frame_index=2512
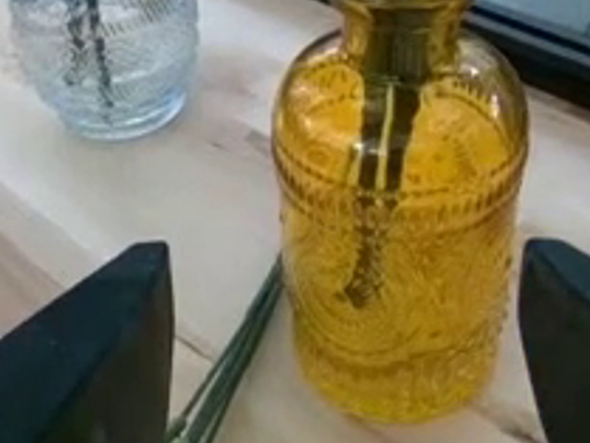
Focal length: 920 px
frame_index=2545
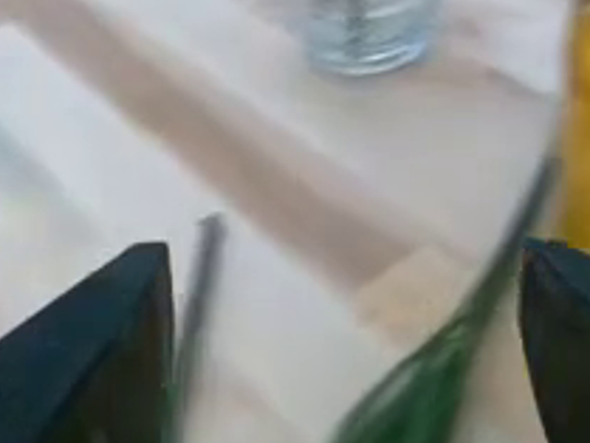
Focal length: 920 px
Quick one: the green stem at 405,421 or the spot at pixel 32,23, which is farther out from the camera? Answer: the spot at pixel 32,23
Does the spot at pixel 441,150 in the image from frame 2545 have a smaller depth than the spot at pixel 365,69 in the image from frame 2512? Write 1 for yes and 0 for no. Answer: 0
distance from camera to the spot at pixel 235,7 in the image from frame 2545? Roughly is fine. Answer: roughly 46 cm
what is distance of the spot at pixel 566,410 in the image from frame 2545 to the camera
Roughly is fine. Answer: roughly 10 cm
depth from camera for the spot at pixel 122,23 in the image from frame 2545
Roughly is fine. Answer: roughly 46 cm
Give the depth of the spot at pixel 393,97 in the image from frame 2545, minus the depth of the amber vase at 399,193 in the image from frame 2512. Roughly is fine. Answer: 17 cm
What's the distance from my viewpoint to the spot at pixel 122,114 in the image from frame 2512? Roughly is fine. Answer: roughly 36 cm
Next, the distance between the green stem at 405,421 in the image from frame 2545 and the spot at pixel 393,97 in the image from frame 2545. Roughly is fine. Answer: roughly 16 cm
